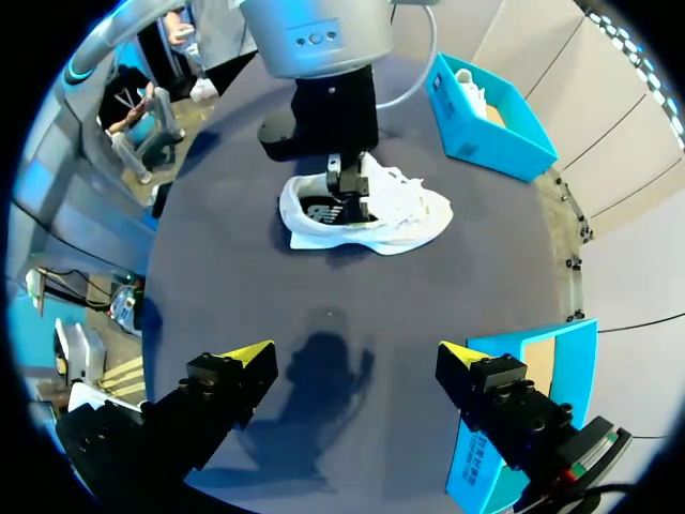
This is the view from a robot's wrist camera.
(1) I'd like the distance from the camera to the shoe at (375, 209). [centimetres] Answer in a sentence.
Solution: Relative to the camera, the shoe at (375, 209) sits at a depth of 29.8 centimetres.
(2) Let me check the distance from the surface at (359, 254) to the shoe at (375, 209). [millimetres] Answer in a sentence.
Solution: The vector from the surface at (359, 254) to the shoe at (375, 209) has a length of 102 millimetres.
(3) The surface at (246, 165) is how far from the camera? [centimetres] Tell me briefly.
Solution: The surface at (246, 165) sits 40.0 centimetres from the camera.
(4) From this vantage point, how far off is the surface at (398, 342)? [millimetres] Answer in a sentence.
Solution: From the viewpoint of this photo, the surface at (398, 342) is 349 millimetres away.
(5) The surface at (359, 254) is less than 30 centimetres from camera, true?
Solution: No
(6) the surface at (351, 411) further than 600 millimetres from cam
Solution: No
